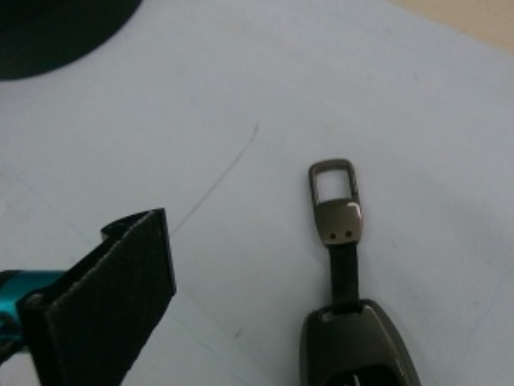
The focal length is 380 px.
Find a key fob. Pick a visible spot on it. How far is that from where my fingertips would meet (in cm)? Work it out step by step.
Where the fingertips would meet: pixel (339, 229), depth: about 11.2 cm
Key fob: pixel (359, 374), depth: about 12.9 cm
Forward = object depth - fingertip depth = 12.9 - 11.2 = 1.7 cm
Right of the fingertips: about 0.8 cm
Down from the fingertips: about 5.1 cm
Total distance = sqrt(forward^2 + right^2 + down^2) = sqrt(1.7^2 + 0.8^2 + 5.1^2) = 5.4 cm
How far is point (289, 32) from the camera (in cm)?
21.7
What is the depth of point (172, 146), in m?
0.193
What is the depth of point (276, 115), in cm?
19.4
